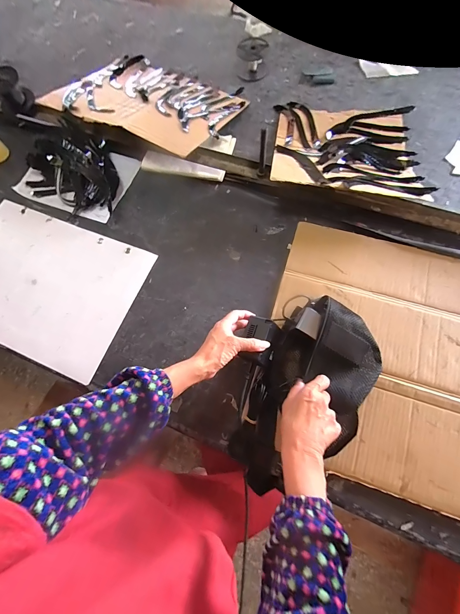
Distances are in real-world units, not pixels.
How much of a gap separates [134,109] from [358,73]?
0.675m

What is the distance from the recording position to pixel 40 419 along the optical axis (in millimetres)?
305

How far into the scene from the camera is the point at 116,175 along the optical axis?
714mm

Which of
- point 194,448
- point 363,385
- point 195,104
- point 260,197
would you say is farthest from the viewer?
point 194,448

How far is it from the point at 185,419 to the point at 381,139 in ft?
2.820

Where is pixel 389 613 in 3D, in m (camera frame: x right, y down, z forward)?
(0.602, 1.154, 1.039)

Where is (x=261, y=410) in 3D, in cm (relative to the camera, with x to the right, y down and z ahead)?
(5.9, 18.9, 50.5)

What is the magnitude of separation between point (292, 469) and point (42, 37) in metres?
1.556

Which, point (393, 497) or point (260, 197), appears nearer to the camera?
point (393, 497)

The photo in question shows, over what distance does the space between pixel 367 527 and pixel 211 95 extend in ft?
5.499

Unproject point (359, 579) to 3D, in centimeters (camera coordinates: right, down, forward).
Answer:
(50.8, 107.1, 108.3)

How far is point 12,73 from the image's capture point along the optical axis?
71.9 centimetres

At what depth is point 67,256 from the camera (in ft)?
2.204

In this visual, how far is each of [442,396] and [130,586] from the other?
547 mm

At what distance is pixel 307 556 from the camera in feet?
0.949

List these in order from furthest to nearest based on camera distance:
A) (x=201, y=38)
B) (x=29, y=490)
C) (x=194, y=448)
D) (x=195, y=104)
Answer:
(x=194, y=448)
(x=201, y=38)
(x=195, y=104)
(x=29, y=490)

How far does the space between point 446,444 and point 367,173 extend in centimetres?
59.2

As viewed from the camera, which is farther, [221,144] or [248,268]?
[221,144]

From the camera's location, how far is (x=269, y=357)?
1.635 ft

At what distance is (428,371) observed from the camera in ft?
1.697

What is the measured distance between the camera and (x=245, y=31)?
92.8 centimetres

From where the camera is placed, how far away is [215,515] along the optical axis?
51.2 cm

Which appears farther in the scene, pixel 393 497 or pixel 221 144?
pixel 221 144
